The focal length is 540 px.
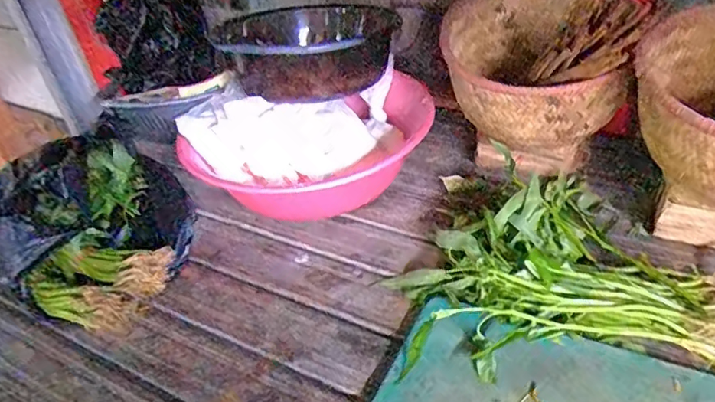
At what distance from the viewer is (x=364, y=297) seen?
0.642 m

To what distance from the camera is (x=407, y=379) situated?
52.8 centimetres

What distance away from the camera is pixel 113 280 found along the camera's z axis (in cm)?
65.7

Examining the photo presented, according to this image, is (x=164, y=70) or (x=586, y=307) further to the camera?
(x=164, y=70)

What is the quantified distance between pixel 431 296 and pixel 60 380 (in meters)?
0.406

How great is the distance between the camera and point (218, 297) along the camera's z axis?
668 mm

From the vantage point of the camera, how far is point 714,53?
2.168 feet

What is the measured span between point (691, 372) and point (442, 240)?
0.287m

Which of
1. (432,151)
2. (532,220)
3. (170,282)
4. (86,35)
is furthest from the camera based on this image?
(86,35)

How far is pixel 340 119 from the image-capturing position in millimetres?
814

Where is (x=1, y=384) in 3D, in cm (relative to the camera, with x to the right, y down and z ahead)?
(-38.0, 19.6, 61.8)

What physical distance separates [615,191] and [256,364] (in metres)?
0.525

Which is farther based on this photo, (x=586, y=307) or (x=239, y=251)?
(x=239, y=251)

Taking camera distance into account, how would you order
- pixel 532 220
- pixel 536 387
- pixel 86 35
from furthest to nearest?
pixel 86 35, pixel 532 220, pixel 536 387

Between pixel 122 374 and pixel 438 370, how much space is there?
334 millimetres

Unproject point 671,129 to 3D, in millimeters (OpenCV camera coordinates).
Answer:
(318, -72, 528)

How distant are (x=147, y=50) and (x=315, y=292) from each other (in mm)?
608

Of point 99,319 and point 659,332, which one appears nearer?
point 659,332

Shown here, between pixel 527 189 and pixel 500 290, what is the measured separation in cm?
13.9

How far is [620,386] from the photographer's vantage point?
49.7 cm

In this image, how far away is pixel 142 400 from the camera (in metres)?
0.572

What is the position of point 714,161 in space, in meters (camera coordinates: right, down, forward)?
(0.343, -0.038, 0.499)

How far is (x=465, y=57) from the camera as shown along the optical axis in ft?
2.762
